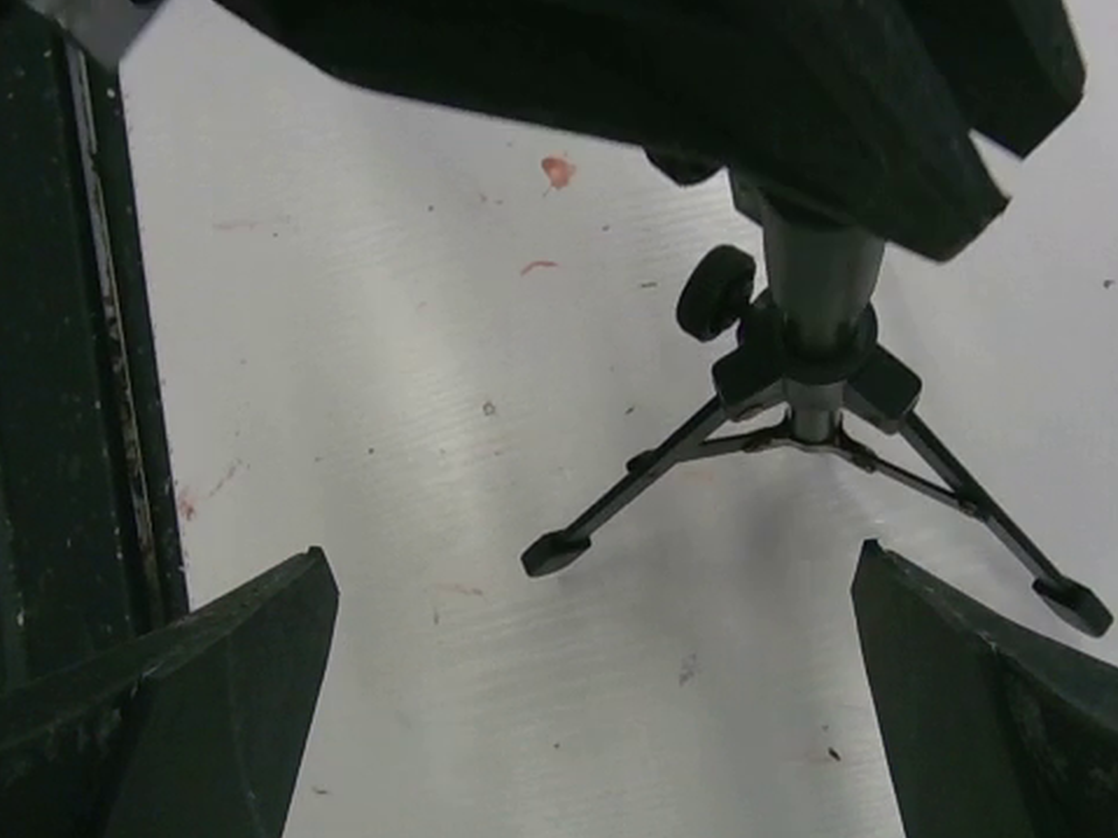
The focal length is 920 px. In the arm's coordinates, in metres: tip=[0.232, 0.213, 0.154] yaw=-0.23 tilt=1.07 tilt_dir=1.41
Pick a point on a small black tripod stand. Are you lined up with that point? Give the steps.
Small black tripod stand: at (806, 355)
Spot straight below the gripper: (671, 603)
Offset right in the picture ≈ 0.038 m
Offset up in the picture ≈ 0.044 m
Picture right, in the arm's axes = (cos(yaw), sin(yaw)) = (cos(-0.23), sin(-0.23)) = (0.974, -0.228)
Picture up, in the arm's axes = (-sin(yaw), cos(yaw)) = (0.228, 0.974)
Move = offset right * picture right + offset up * picture up = 0.038 * (0.974, -0.228) + 0.044 * (0.228, 0.974) = (0.047, 0.034) m
Goal = tip + move = (0.232, 0.213) + (0.047, 0.034) = (0.279, 0.247) m
Distance to move = sqrt(0.047^2 + 0.034^2) = 0.058 m
Lined up (within 0.02 m)? 0.058 >= 0.02, so no
